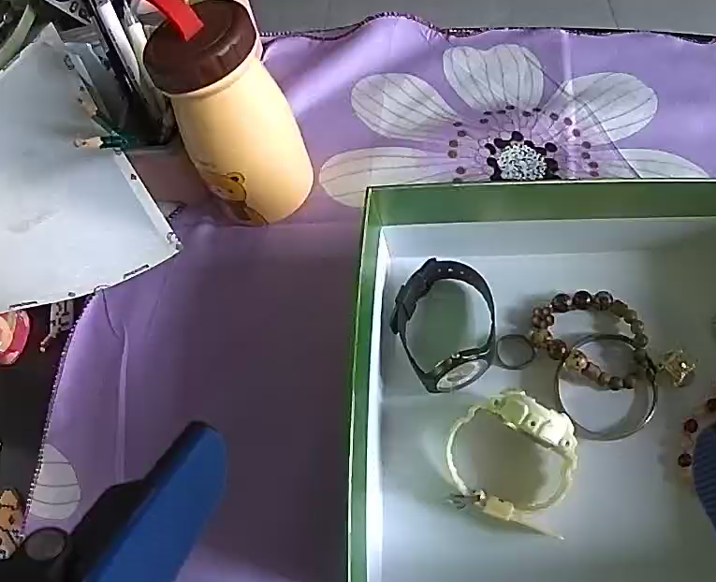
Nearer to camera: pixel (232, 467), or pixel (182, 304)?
pixel (232, 467)
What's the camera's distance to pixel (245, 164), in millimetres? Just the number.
327
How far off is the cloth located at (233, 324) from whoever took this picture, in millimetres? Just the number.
350
